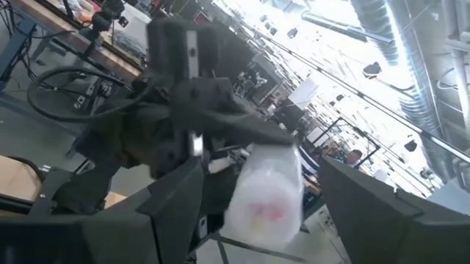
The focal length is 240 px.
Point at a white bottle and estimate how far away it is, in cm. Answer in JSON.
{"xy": [263, 213], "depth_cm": 10.3}
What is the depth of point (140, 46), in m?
1.43
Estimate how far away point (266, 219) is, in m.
0.10
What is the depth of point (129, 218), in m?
0.06
